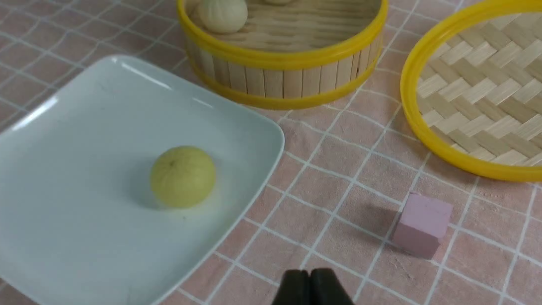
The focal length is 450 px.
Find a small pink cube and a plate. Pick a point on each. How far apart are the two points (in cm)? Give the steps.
Small pink cube: at (422, 226), depth ≈ 34.1 cm
Plate: at (68, 229), depth ≈ 37.5 cm
Offset in the image plane ≈ 28.3 cm
Depth offset = 37.5 − 34.1 = 3.4 cm
Straight-line distance = √(offset in the image plane² + depth offset²) = √(28.3² + 3.4²) = 28.5 cm
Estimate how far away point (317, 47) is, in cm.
47.2
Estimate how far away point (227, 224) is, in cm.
37.0
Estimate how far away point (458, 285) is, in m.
0.35
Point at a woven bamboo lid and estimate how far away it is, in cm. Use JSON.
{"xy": [508, 81], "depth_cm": 45.7}
